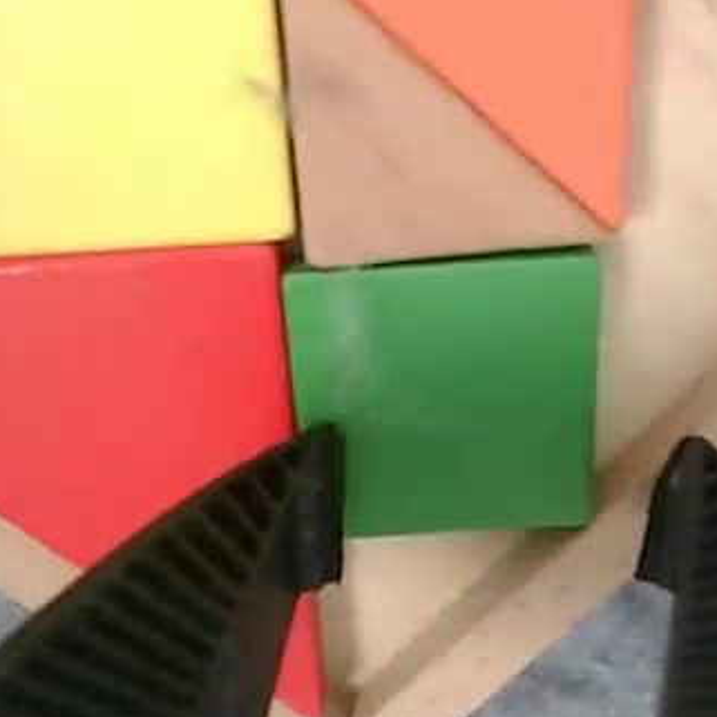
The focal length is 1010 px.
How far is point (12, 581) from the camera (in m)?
0.135
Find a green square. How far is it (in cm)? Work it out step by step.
Location: (447, 378)
Endpoints: (295, 402), (594, 387)
Size in the image = √((594 - 295)² + (402 - 387)²) = 299 px
Physical size ≈ 3.7 cm
Depth = focal length × physical size / size in the image = 1010 × 3.7 / 299 = 12.5 cm
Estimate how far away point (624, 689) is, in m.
0.157
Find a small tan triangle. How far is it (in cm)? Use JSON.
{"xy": [383, 155], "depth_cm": 11.4}
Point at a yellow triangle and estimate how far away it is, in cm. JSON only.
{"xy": [50, 54], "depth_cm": 10.9}
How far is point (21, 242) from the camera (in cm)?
11.7
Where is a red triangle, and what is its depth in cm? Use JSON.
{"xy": [1, 378], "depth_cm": 12.4}
